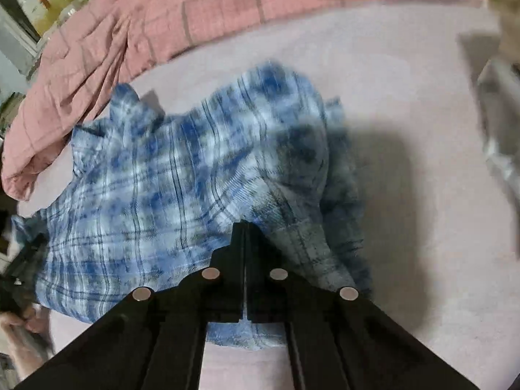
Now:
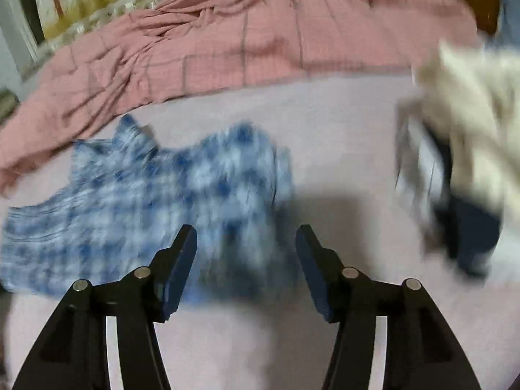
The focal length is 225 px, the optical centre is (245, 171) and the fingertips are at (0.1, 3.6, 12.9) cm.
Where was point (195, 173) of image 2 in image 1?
[210, 143]
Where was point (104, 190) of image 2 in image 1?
[101, 184]
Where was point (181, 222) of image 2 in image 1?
[196, 218]
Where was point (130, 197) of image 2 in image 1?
[130, 189]
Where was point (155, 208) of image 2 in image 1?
[161, 200]
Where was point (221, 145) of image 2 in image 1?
[241, 98]
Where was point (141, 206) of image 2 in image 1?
[144, 199]
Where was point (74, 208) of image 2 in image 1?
[73, 211]
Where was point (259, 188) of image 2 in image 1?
[305, 157]
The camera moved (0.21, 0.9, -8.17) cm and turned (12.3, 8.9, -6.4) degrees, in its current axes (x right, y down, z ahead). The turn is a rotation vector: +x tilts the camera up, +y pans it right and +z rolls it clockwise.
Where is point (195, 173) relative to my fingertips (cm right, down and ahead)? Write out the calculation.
Same point in image 1: (210, 143)
Lens distortion: small
Without the rotation = (210, 143) rotated by (-12.3, -8.9, 6.4) degrees = (174, 186)
Shift in x = 174 − 195 = -21 px
Pixels from centre = 174 − 245 = -71 px
Depth = (focal length × move right − pixels from centre × move ahead) / shift = (225 × 0.21 − (-71) × (-8.17)) / (-21) = (47.25 − 580.07) / (-21) = -532.82 / (-21) = 25.4 cm
Right of the camera ≈ -5.8 cm
Down from the camera ≈ 0.3 cm
From the fingertips = (right, down, depth) − fingertips = (-5.8, 0.3, 25.4) − (0.1, 3.6, 12.9) = (-5.9, -3.3, 12.5) cm
Between the fingers? no
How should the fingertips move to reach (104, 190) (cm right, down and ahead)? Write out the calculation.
Same point in image 1: (101, 184)
Lens distortion: noticeable, but triangulation still works here
Without the rotation = (101, 184) rotated by (-12.3, -8.9, 6.4) degrees = (36, 217)
Shift in x = 36 − 104 = -68 px
Pixels from centre = 36 − 245 = -209 px
Depth = (focal length × move right − pixels from centre × move ahead) / shift = (225 × 0.21 − (-209) × (-8.17)) / (-68) = (47.25 − 1707.53) / (-68) = -1660.28 / (-68) = 24.4 cm
Right of the camera ≈ -18.0 cm
Down from the camera ≈ 2.5 cm
From the fingertips = (right, down, depth) − fingertips = (-18.0, 2.5, 24.4) − (0.1, 3.6, 12.9) = (-18.1, -1.1, 11.5) cm
Between the fingers? no
